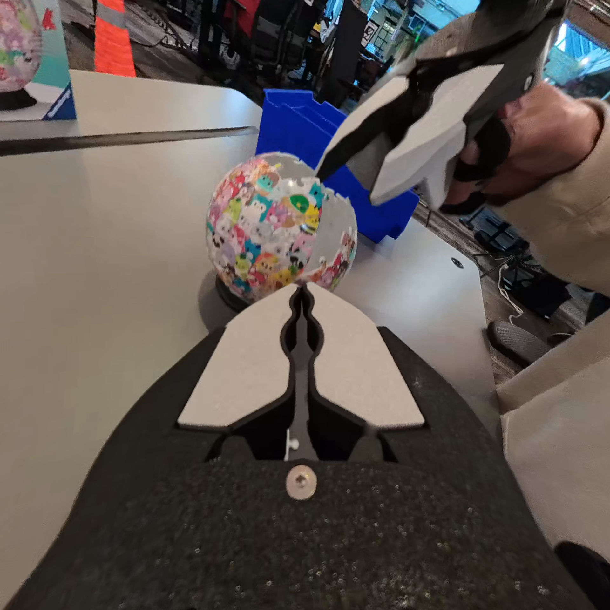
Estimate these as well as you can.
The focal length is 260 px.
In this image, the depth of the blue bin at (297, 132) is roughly 39 centimetres.
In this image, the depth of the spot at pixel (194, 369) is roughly 8 centimetres.
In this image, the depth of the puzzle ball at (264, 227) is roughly 17 centimetres.
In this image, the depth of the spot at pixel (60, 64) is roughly 27 centimetres.
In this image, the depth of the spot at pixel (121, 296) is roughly 20 centimetres.
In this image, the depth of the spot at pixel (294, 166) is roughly 18 centimetres.
